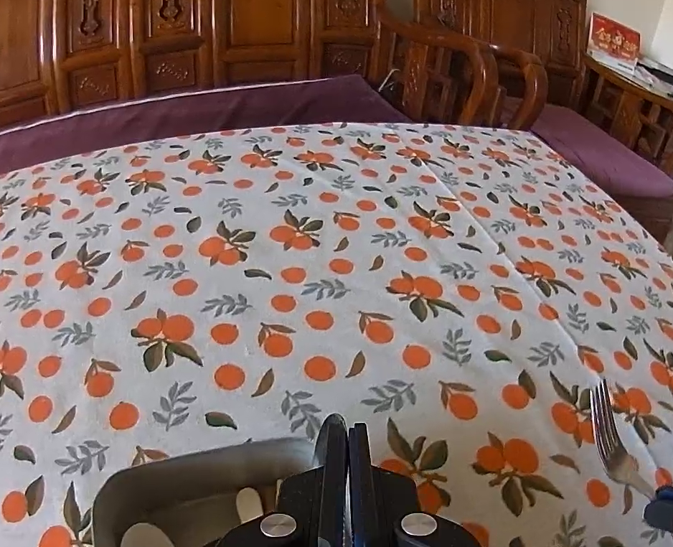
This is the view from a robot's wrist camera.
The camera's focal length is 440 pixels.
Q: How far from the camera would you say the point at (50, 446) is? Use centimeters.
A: 22.5 cm
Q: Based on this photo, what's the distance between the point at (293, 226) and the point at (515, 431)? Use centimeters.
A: 27.1 cm
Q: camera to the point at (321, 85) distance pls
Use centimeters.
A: 111.6 cm
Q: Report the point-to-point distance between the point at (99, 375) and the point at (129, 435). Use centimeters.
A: 5.7 cm
